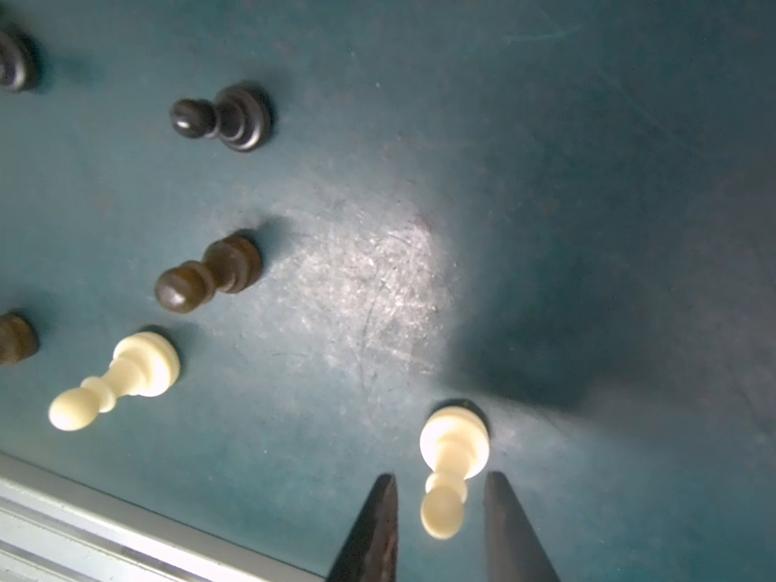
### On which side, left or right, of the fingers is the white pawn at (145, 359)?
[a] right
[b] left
[b]

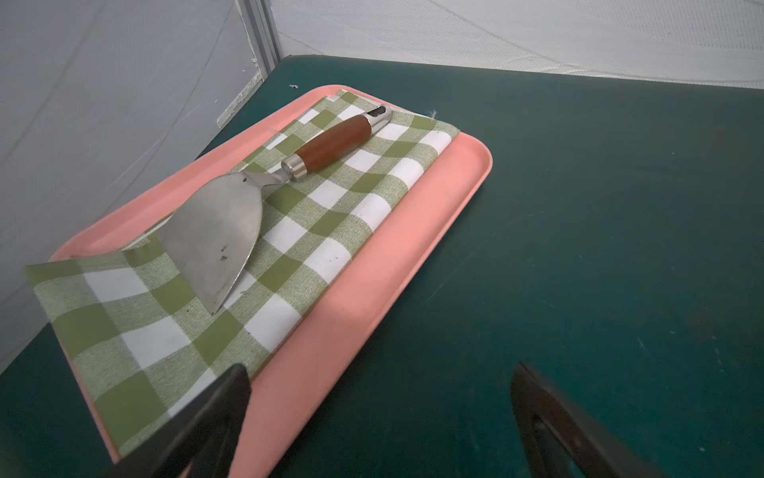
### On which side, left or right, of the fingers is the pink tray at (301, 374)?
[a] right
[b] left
[b]

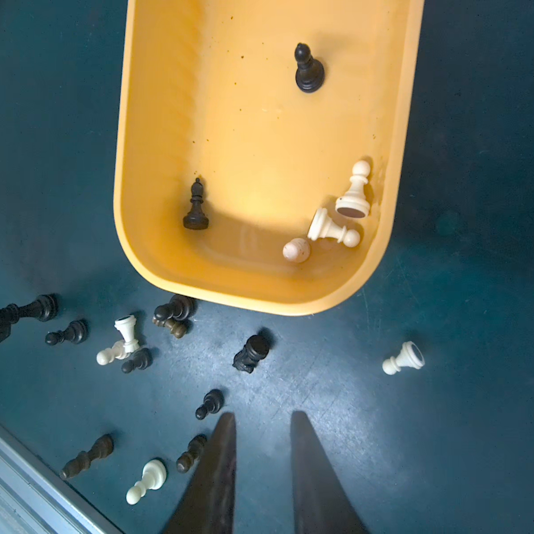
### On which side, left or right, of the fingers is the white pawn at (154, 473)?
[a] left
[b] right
[a]

